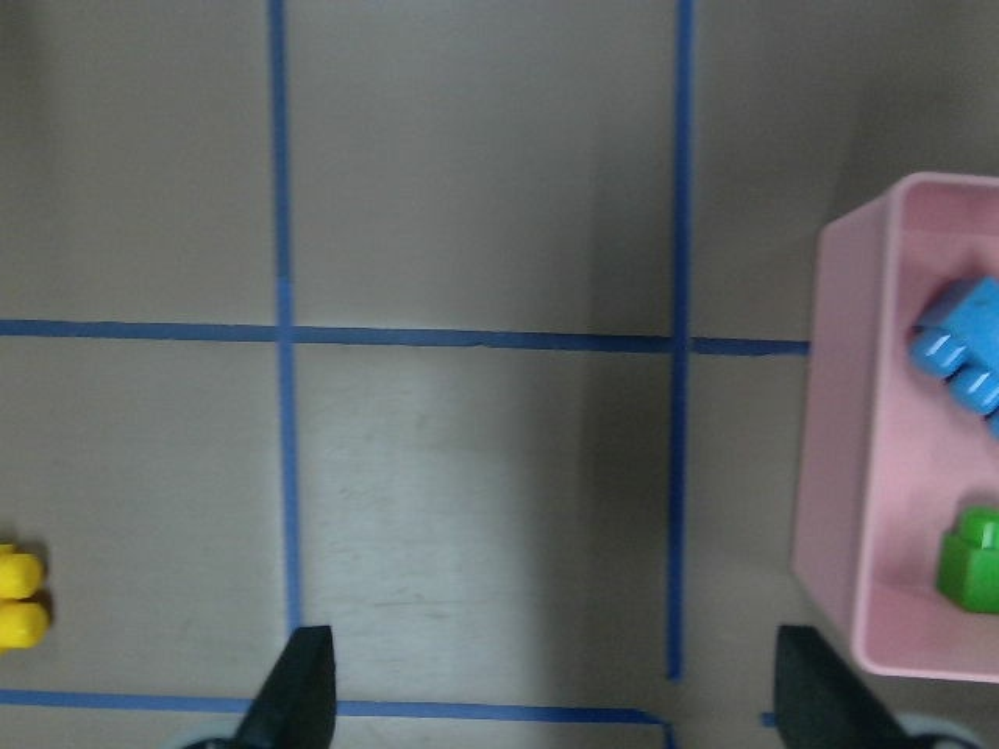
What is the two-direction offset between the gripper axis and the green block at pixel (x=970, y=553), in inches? 10.1 in right, 2.9 in down
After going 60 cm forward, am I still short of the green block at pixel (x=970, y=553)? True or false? false
